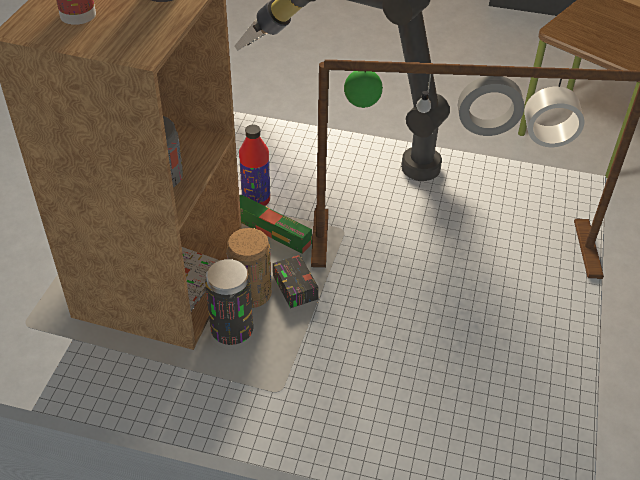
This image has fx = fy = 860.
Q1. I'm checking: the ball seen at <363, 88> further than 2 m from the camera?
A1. no

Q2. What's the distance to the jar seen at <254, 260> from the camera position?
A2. 1.5 m

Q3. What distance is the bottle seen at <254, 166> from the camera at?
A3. 1.7 m

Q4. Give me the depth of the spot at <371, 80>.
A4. 1.4 m

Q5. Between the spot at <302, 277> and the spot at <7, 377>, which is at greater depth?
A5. the spot at <7, 377>

